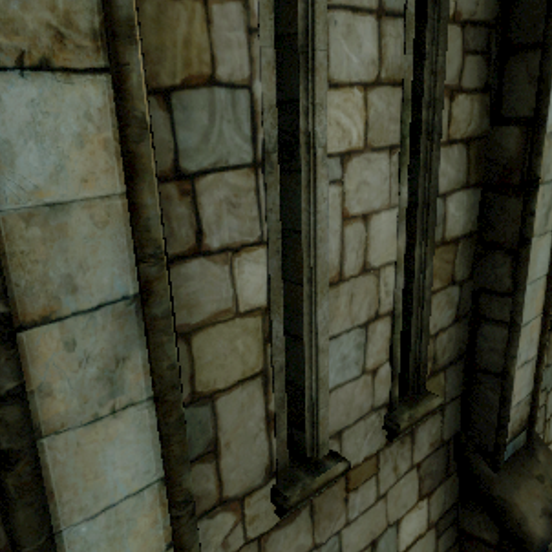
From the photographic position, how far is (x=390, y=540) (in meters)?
3.71

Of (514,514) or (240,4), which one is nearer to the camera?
(240,4)

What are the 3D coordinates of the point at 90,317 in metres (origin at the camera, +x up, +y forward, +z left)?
(-0.12, 1.64, 0.52)

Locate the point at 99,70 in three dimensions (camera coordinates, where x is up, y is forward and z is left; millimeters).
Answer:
(520, 1558, 454)

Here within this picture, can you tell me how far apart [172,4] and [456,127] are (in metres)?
1.96

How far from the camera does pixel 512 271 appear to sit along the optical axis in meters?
3.74

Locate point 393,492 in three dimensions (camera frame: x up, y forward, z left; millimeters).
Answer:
(-1412, 3670, -763)

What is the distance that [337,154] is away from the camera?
2723 mm

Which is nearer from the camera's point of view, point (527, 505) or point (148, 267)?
point (148, 267)

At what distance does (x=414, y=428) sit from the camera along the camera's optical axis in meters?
3.75

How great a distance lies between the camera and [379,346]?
3.26 metres

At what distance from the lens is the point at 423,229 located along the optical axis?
3400mm

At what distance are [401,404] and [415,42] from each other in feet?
6.70

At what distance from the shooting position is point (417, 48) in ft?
10.4

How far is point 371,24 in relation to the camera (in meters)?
2.76

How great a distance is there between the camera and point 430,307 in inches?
141

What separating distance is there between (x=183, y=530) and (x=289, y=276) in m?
1.28

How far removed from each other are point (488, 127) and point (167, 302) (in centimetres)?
268

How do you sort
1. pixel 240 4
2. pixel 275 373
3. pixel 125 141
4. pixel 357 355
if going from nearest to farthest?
pixel 125 141 < pixel 240 4 < pixel 275 373 < pixel 357 355

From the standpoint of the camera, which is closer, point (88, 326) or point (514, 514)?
point (88, 326)

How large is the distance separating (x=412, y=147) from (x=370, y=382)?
4.36ft

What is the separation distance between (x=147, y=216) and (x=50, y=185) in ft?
0.91

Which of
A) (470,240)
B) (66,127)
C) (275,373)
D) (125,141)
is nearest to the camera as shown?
(66,127)
